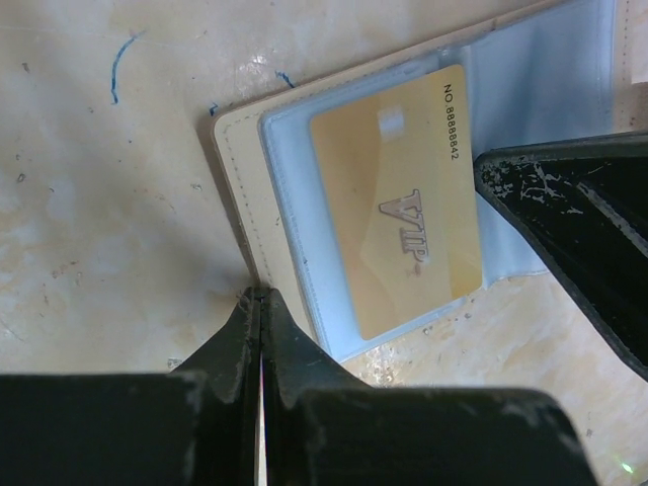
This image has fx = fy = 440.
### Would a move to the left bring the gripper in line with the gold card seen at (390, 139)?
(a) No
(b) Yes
a

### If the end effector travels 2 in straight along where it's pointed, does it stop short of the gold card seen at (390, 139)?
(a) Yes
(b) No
b

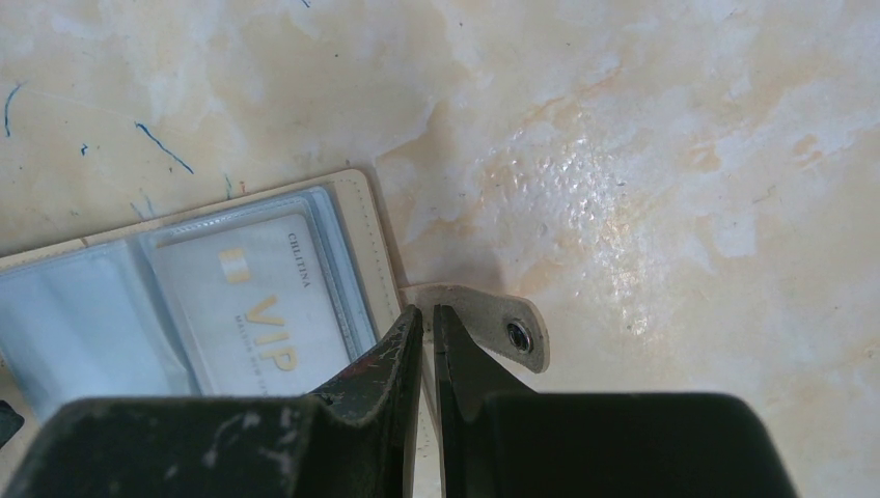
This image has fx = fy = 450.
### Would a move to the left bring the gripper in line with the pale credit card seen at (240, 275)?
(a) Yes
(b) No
a

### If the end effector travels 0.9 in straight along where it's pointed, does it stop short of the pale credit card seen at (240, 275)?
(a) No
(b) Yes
a

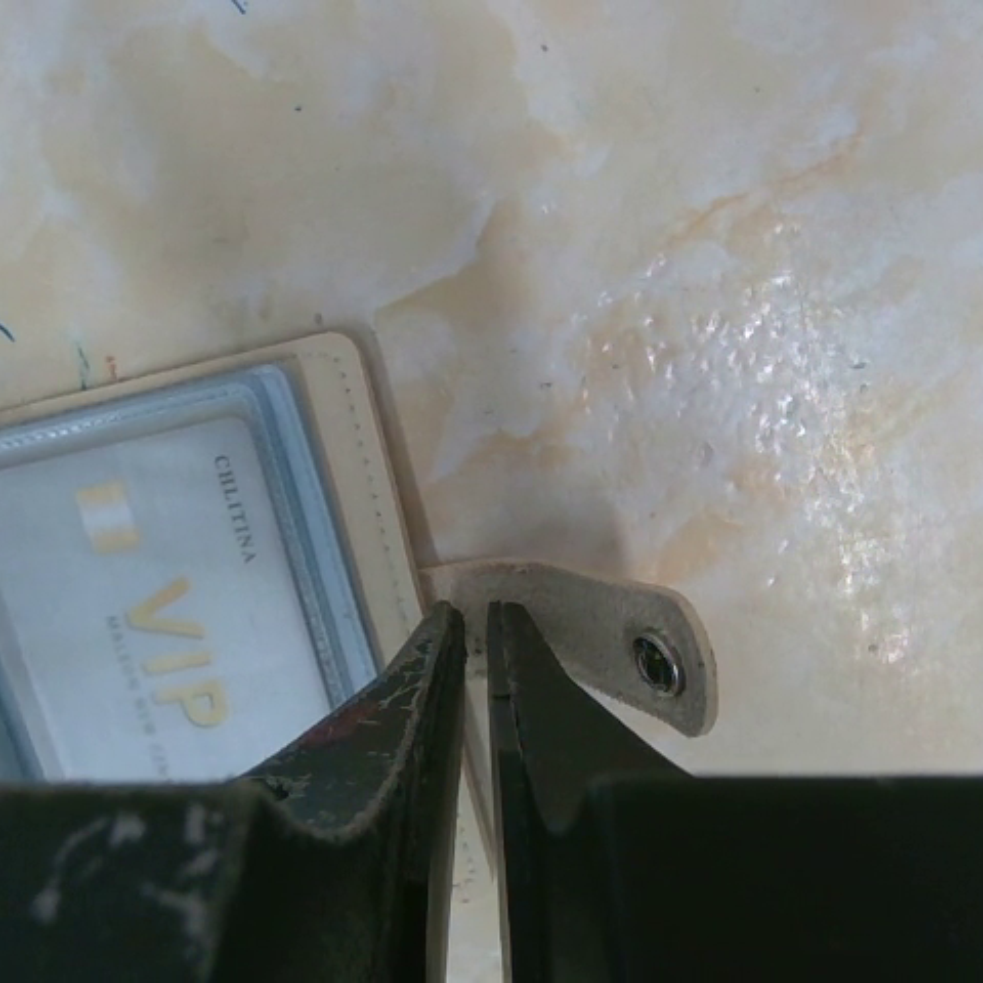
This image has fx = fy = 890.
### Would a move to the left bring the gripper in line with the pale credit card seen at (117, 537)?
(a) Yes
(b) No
a

